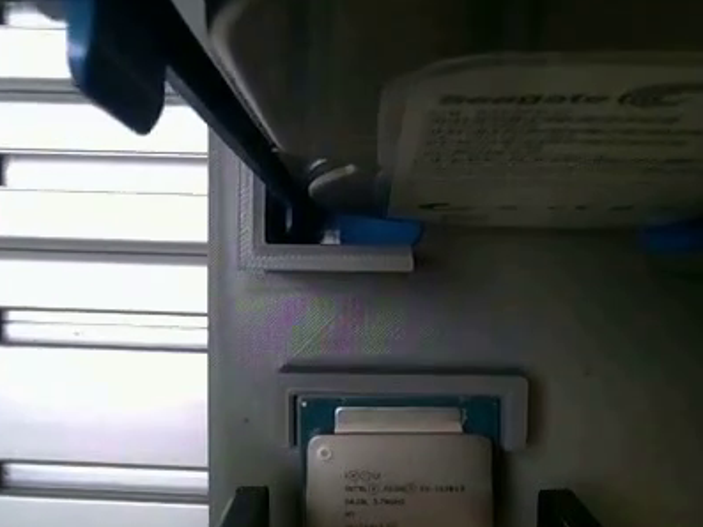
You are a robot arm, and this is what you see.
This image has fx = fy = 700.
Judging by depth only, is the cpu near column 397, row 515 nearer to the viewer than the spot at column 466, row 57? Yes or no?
No
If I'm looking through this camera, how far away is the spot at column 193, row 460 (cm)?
About 17 cm
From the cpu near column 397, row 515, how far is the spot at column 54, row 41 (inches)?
About 6 in
